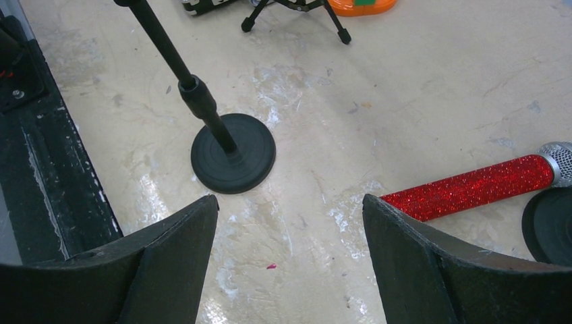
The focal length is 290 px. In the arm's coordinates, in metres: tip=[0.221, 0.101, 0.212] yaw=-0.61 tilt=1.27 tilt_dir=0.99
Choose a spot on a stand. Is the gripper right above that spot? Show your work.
Stand: pixel (233, 151)
Spot straight below the gripper: (303, 267)
Offset right in the image ≈ -0.086 m
Offset up in the image ≈ 0.137 m
Image right, in the arm's axes = (cos(yaw), sin(yaw)) = (cos(-0.61), sin(-0.61)) = (0.820, -0.573)
Image up, in the arm's axes = (-sin(yaw), cos(yaw)) = (0.573, 0.820)
Move = offset right × image right + offset up × image up = -0.086 × (0.820, -0.573) + 0.137 × (0.573, 0.820) = (0.008, 0.162) m
Target = tip + move = (0.221, 0.101) + (0.008, 0.162) = (0.229, 0.263) m
Length of the move = √(0.008² + 0.162²) = 0.162 m
Lined up (within 0.02 m)? 0.162 ≥ 0.02, so no
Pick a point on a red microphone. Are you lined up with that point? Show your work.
Red microphone: pixel (537, 171)
Spot straight below the gripper: (303, 267)
Offset right in the image ≈ 0.250 m
Offset up in the image ≈ 0.087 m
Image right, in the arm's axes = (cos(yaw), sin(yaw)) = (cos(-0.61), sin(-0.61)) = (0.820, -0.573)
Image up, in the arm's axes = (-sin(yaw), cos(yaw)) = (0.573, 0.820)
Move = offset right × image right + offset up × image up = 0.250 × (0.820, -0.573) + 0.087 × (0.573, 0.820) = (0.255, -0.072) m
Target = tip + move = (0.221, 0.101) + (0.255, -0.072) = (0.476, 0.029) m
Length of the move = √(0.255² + (-0.072)²) = 0.265 m
Lined up (within 0.02 m)? 0.265 ≥ 0.02, so no
